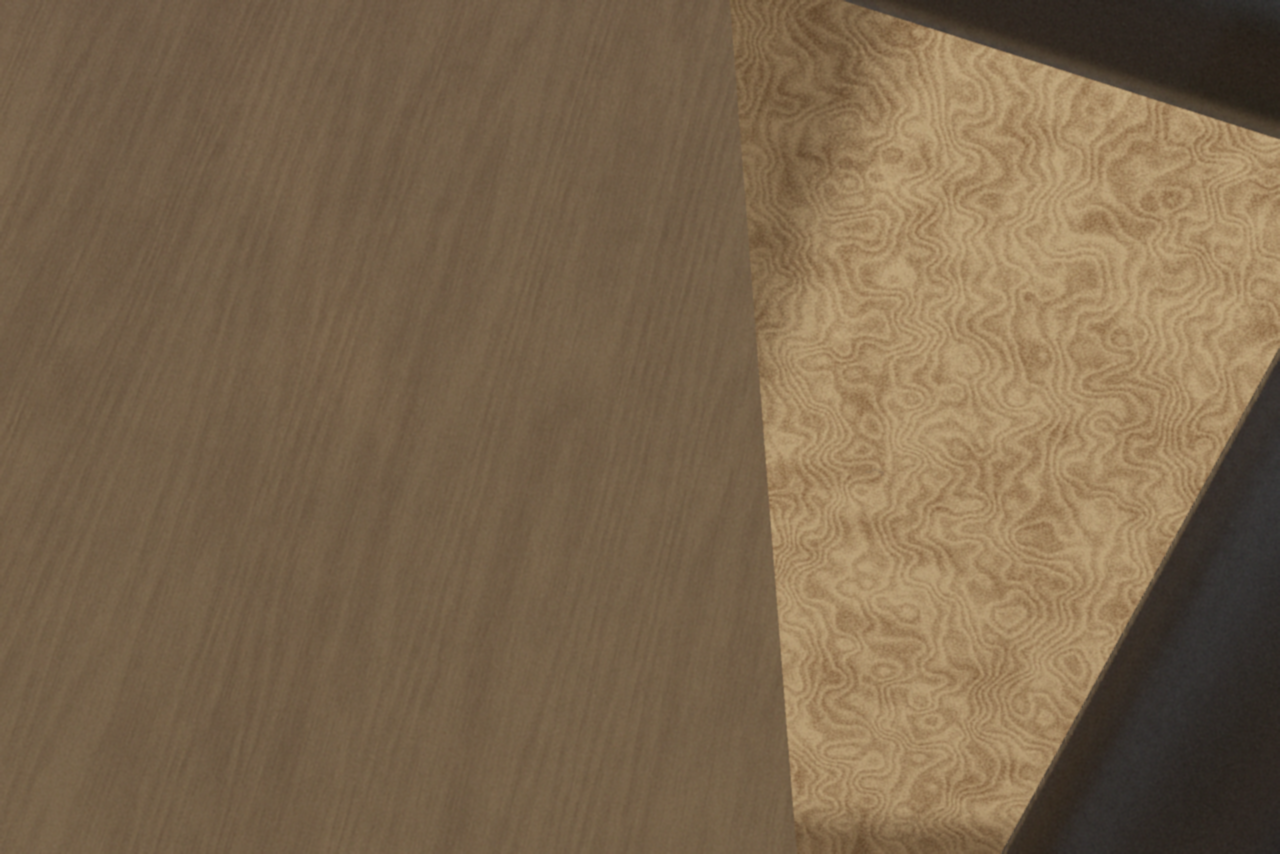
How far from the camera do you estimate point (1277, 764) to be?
21.05 inches

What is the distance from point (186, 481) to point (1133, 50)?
5.945ft

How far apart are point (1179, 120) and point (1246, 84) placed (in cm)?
50.5

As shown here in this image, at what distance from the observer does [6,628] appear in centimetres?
221.1

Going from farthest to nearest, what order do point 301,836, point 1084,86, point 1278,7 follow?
point 301,836
point 1084,86
point 1278,7

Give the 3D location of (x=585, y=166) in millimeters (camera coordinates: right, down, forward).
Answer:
(-31, -148, 2487)

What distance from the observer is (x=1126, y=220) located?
3.336 feet

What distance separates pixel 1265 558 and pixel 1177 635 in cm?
2.3

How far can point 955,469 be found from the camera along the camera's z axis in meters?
1.072

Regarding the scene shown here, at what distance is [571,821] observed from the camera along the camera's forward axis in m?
2.069

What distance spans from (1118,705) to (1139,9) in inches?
4.04

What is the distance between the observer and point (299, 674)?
85.28 inches

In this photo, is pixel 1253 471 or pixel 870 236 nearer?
pixel 1253 471

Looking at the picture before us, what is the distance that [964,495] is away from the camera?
3.531 ft

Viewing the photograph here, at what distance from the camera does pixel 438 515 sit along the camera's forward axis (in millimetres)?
2254

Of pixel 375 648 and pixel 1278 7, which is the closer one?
pixel 1278 7

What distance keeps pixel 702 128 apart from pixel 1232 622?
1.986 metres

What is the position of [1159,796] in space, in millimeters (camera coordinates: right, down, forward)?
(65, 47, 551)

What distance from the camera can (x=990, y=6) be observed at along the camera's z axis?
51.9 centimetres

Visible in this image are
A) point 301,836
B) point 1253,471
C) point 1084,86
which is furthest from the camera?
point 301,836

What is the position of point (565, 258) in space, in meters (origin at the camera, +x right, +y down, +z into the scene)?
(-0.041, -0.093, 2.420)

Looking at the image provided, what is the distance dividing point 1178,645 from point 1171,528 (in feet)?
1.756

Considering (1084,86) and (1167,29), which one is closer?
(1167,29)
